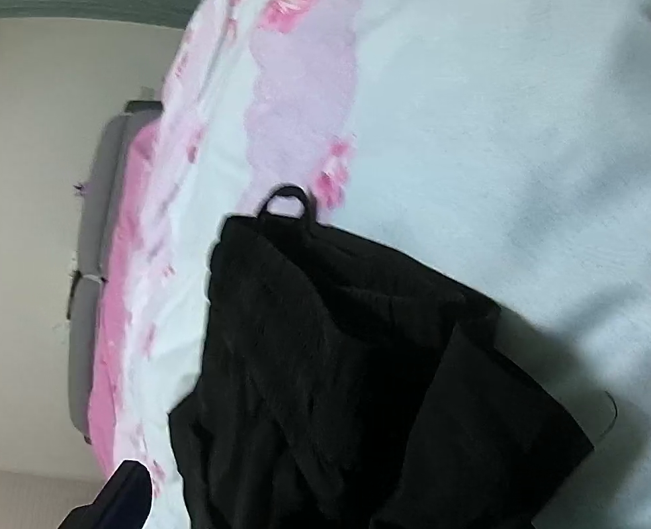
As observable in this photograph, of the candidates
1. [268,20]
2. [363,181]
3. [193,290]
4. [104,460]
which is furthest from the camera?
[104,460]

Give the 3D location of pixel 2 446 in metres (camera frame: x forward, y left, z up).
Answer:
(1.862, 2.139, -1.081)

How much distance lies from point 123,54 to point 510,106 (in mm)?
2632

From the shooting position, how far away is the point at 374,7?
0.486ft

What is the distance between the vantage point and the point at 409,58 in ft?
0.398

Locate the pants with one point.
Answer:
(341, 424)

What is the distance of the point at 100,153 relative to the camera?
6.235 ft

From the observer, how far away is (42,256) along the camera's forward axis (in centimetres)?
197.5

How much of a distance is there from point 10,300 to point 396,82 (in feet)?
8.511

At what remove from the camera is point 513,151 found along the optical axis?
3.29 inches

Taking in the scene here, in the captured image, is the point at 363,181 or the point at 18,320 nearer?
the point at 363,181

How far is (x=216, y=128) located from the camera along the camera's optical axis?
1.052ft

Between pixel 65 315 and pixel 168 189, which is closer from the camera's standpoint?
pixel 168 189

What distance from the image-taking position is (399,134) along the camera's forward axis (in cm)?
12.1

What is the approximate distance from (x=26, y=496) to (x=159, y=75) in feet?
8.956

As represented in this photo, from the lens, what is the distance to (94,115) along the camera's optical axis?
202.0 cm

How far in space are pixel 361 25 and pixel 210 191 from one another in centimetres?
19.8

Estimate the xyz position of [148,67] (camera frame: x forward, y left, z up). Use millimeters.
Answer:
(2110, 1013, 1251)
